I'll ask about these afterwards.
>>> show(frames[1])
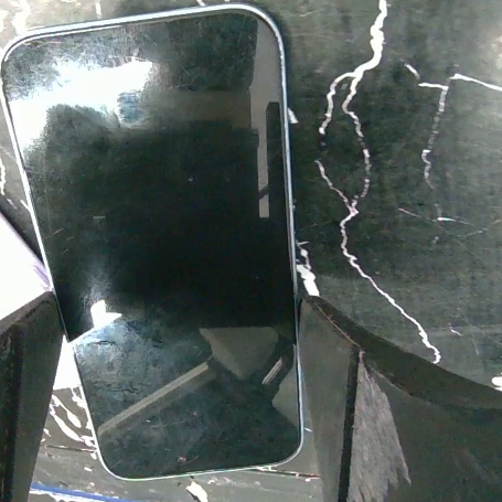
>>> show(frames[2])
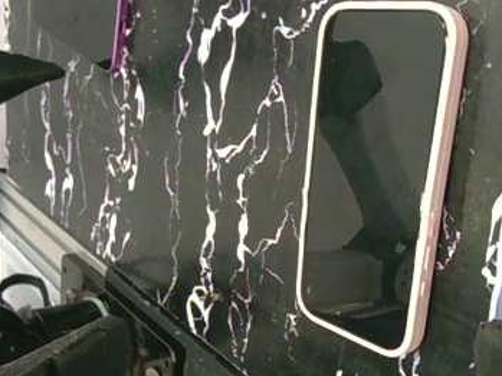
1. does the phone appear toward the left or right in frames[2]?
right
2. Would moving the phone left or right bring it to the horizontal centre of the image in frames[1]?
right
